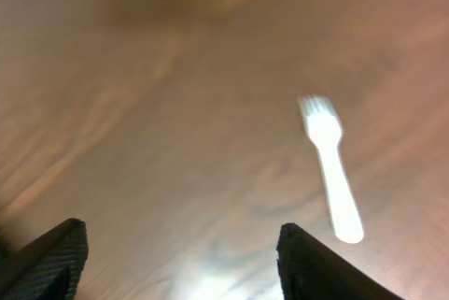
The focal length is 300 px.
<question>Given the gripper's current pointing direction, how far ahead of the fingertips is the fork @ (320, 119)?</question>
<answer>9.3 inches</answer>
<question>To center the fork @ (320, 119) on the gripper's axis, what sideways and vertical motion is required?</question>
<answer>6.0 inches right / 2.0 inches down</answer>
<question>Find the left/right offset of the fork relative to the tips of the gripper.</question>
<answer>6.0 inches right</answer>
